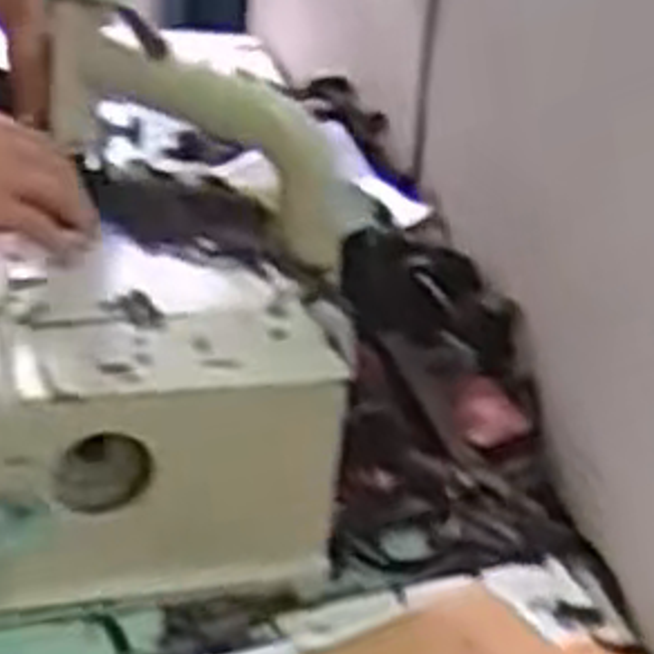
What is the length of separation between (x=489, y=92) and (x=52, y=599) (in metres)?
0.845

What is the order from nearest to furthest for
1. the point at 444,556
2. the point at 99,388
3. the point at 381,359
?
the point at 99,388
the point at 444,556
the point at 381,359

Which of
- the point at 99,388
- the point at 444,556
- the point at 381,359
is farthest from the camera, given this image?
the point at 381,359

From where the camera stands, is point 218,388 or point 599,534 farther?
point 599,534

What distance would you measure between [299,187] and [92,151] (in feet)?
0.486

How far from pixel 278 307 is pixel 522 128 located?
71.0 cm

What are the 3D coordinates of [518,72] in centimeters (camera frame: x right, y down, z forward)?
(19.9, -26.5, 157.9)

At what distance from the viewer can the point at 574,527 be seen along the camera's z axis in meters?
1.046

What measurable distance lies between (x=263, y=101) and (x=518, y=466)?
1.031 feet

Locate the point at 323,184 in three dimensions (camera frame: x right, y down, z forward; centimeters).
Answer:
(-0.2, -10.0, 107.7)

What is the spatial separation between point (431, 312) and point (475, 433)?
0.441 feet

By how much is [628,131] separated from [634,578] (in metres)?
0.748

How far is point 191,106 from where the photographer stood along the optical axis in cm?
106.2

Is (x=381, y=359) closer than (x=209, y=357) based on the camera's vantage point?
No

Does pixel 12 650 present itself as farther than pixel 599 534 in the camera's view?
No

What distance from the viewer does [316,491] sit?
95.5 centimetres

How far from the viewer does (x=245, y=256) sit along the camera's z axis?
1048mm

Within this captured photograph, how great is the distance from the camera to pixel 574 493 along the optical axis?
1045 millimetres

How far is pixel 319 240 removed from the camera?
3.596ft

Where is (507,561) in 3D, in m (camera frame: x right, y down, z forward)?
(0.119, 0.154, 1.016)

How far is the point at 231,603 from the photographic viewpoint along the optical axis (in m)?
0.943

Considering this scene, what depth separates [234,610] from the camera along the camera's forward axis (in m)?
0.938

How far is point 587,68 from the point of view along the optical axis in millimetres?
1582
